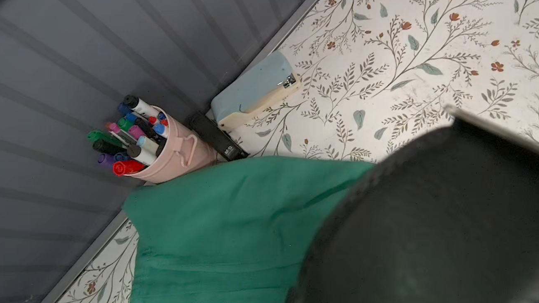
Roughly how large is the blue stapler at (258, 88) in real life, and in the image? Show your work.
Physical span ≈ 14.2 cm
Opposite edges: (215, 118), (291, 67)
Span in the image = sqrt((291 - 215)^2 + (118 - 67)^2) = 92 px
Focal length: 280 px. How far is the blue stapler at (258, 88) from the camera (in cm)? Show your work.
Depth = focal length * physical span / span in the image = 280 * 14.2 / 92 = 43.2 cm
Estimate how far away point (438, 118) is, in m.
0.401
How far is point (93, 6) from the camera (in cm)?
31.8
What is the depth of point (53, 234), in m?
0.427
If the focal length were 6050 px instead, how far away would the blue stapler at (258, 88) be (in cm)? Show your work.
Depth = focal length * physical span / span in the image = 6050 * 14.2 / 92 = 933.8 cm
